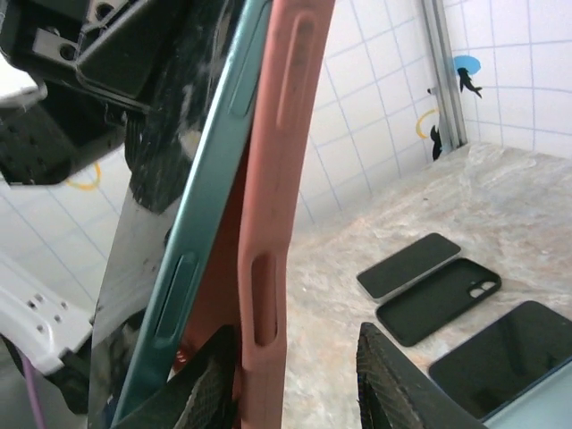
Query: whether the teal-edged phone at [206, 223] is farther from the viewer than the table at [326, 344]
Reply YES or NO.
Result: NO
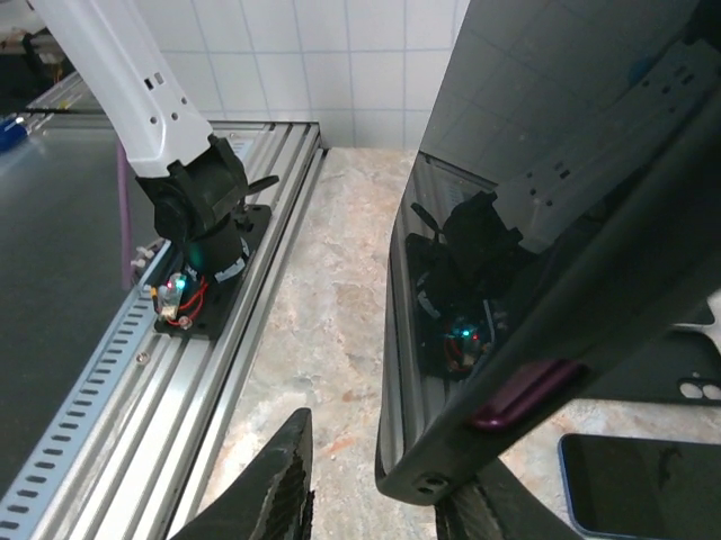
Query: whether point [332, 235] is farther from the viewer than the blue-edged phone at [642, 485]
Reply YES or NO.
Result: YES
